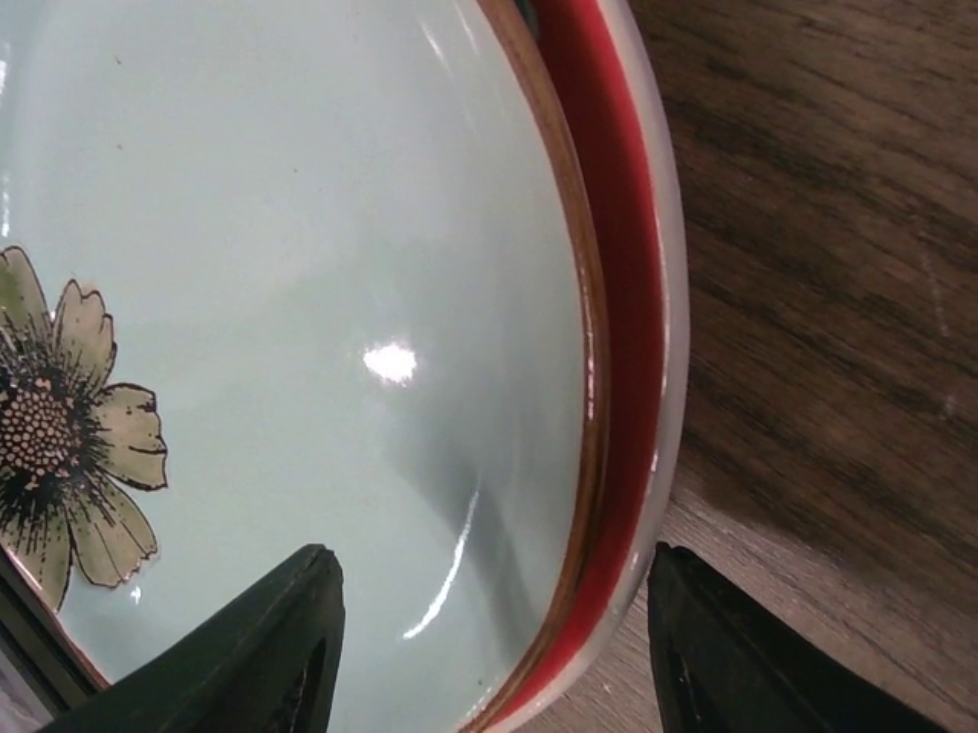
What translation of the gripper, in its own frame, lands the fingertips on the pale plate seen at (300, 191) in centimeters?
left 4.0 cm; up 5.2 cm; forward 5.3 cm
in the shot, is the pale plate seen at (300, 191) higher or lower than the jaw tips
higher
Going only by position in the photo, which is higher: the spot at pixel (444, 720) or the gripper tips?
the gripper tips
